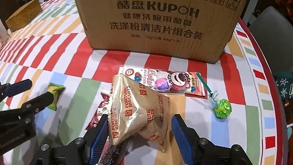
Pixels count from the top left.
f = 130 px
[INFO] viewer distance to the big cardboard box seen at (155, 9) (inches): 5.3
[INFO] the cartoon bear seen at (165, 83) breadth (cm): 1.8
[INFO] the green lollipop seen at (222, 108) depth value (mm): 132
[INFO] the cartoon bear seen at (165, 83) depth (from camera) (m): 0.166
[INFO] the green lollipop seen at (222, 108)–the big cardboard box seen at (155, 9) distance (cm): 14.9
